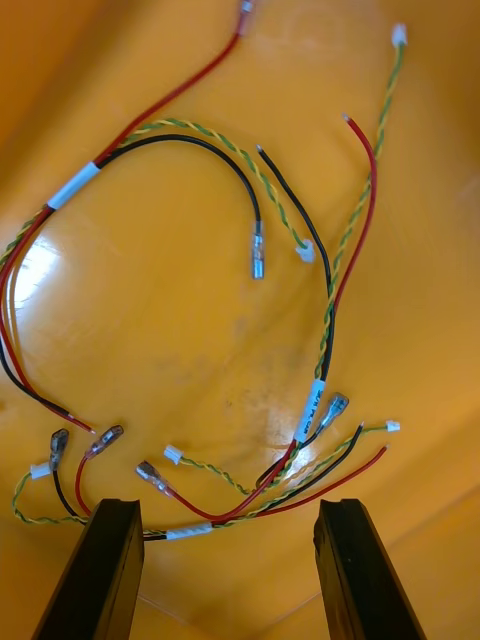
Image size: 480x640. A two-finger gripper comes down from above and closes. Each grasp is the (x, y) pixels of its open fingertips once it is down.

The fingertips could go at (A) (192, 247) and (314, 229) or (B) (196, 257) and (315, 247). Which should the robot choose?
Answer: B

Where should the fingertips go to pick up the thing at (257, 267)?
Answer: [[221, 257], [291, 258]]

